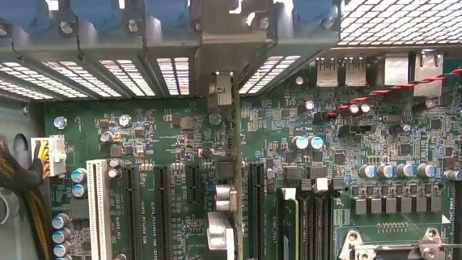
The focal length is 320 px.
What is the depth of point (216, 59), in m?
0.114
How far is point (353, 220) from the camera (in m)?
0.217
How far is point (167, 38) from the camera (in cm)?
9.9
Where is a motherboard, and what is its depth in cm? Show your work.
Location: (347, 190)
Endpoints: (50, 179), (454, 210)
Apparent size = √((454 - 50)² + (210 - 179)²) = 405 px
True size ≈ 27.6 cm
Distance from the camera = focal length · true size / apparent size = 320 · 27.6 / 405 = 21.8 cm
